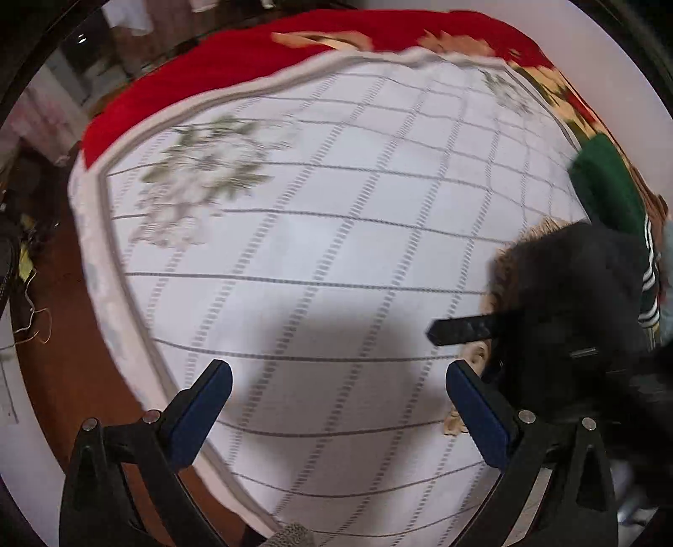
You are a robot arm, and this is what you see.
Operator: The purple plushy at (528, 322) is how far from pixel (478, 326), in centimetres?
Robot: No purple plushy in view.
